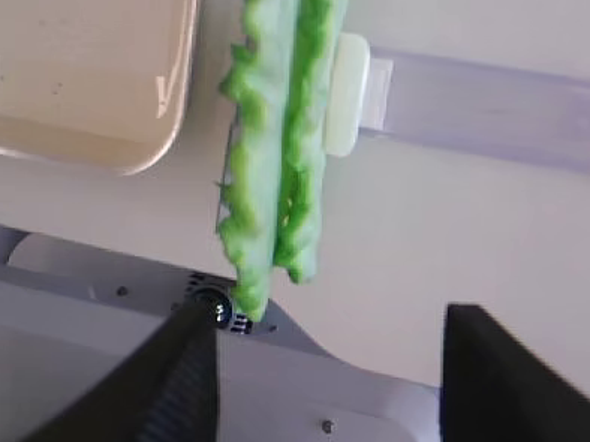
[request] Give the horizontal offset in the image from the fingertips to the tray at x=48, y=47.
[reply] left 11.5 centimeters
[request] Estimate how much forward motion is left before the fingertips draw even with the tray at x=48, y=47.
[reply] around 20.3 centimeters
